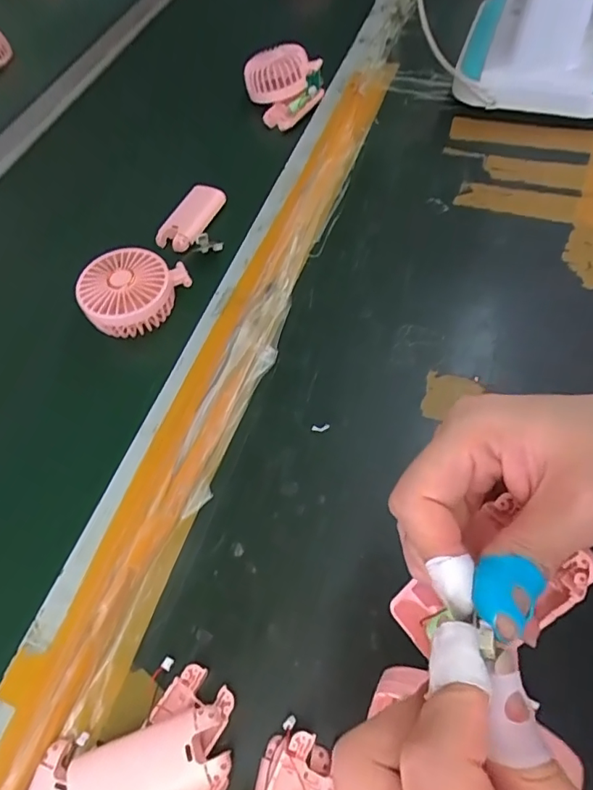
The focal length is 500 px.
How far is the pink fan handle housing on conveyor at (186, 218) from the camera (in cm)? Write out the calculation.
Endpoints: (213, 187), (162, 248)
True size ≈ 9.1 cm
Apparent size = √((213 − 162)² + (248 − 187)²) = 80 px
Depth = focal length × true size ÷ apparent size = 500 × 9.1 ÷ 80 = 56.9 cm
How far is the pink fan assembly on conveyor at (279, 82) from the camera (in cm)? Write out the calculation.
Endpoints: (283, 43), (283, 132)
True size ≈ 11.7 cm
Apparent size = 132 − 43 = 89 px
Depth = focal length × true size ÷ apparent size = 500 × 11.7 ÷ 89 = 65.7 cm
